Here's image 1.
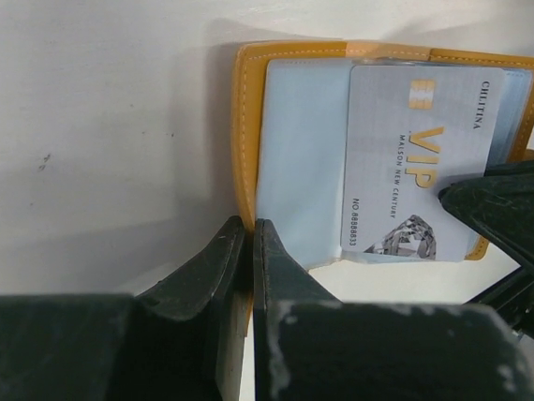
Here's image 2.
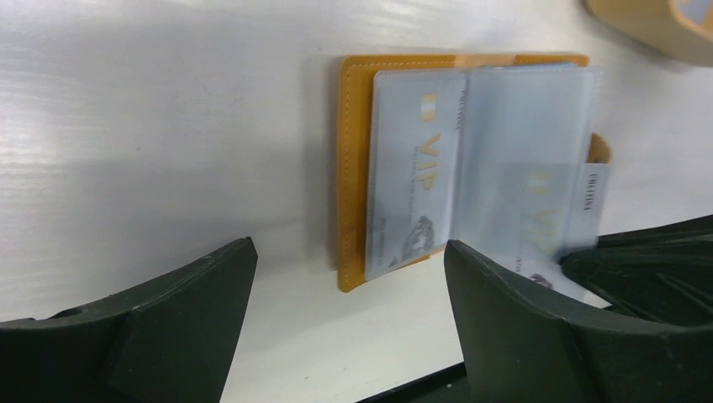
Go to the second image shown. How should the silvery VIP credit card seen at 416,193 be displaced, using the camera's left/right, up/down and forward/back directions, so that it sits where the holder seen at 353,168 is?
Left 2.9 centimeters, up 1.0 centimeters and back 2.3 centimeters.
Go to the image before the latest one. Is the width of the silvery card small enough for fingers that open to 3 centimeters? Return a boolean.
False
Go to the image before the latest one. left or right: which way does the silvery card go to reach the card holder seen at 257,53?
Left.
